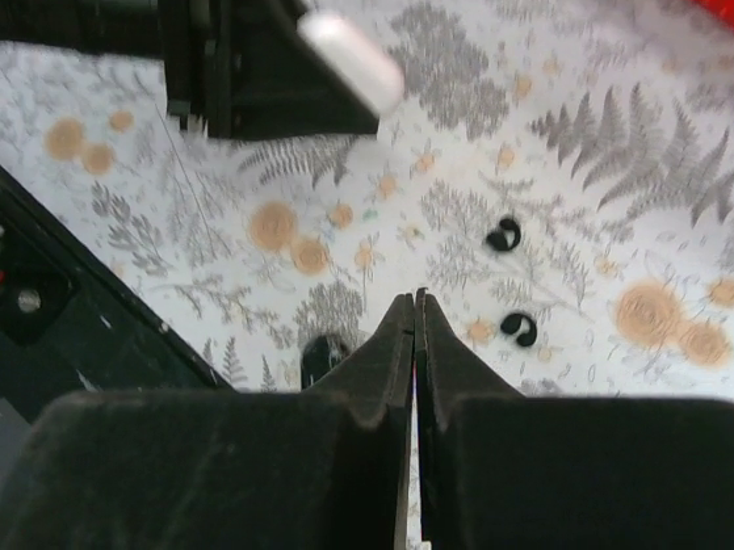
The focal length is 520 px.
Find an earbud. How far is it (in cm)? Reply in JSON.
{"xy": [503, 238], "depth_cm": 37.6}
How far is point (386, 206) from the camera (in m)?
0.401
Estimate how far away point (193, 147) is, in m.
0.433
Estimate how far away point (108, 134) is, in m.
0.447
